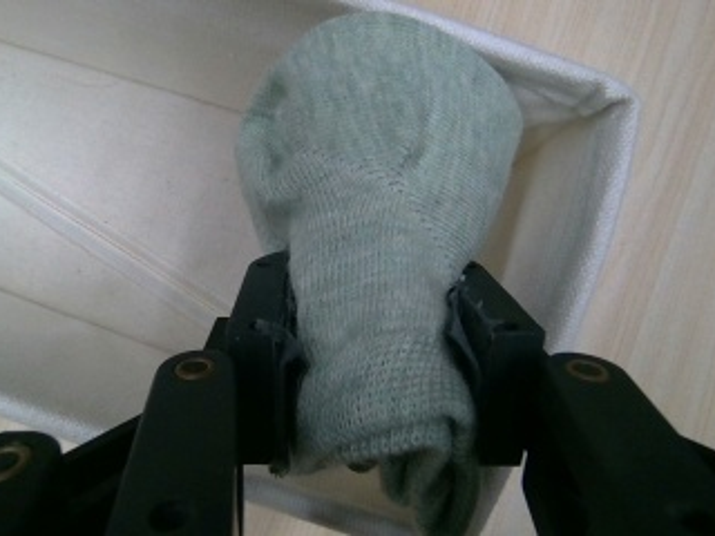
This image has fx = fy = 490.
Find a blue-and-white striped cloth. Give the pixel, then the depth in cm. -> Not in frame.
Where in the image do you see the bin, and how far from the camera (in cm)? -> (72, 146), 18.6 centimeters
Find the sock. Give the pixel, then the depth in cm. -> (383, 255), 8.8 centimeters
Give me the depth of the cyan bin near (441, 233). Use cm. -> Can't see any cyan bin.
depth of pixel (363, 452)
Use cm. -> 7.5 centimeters.
Checking: how far is pixel (86, 77) from my camera right now, in cm? -> 18.9 centimeters.
